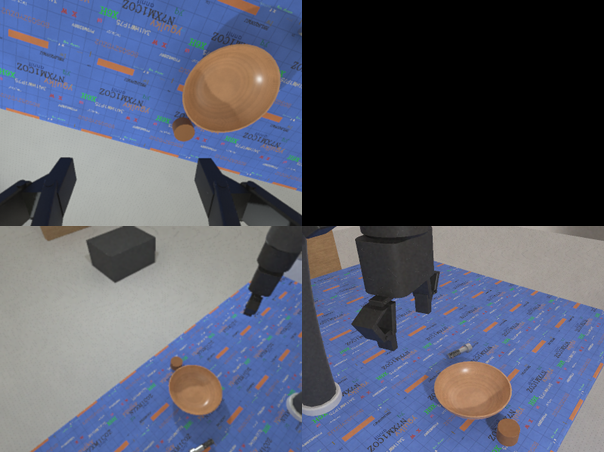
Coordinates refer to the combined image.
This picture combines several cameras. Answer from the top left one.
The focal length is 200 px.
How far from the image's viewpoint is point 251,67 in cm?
38.9

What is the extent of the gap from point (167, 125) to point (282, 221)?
0.35 m

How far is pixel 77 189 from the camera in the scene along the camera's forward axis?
4.968 ft

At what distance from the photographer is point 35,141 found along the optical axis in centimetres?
129.6

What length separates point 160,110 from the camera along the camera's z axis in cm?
43.1

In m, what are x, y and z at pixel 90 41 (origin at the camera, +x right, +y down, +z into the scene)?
(-0.110, -0.129, 0.359)

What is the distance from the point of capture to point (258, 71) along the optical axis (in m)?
0.39

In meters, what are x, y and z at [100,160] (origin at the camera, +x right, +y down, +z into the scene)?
(-0.358, 0.334, 1.396)

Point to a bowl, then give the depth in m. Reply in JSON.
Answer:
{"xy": [231, 88], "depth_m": 0.413}

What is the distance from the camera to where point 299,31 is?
365mm

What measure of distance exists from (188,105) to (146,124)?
10.2 cm

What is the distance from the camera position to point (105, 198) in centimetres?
157.2

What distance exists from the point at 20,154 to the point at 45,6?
4.343 feet

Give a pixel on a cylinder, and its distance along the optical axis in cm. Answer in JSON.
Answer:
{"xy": [183, 129], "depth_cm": 42.1}

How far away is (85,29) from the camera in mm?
349
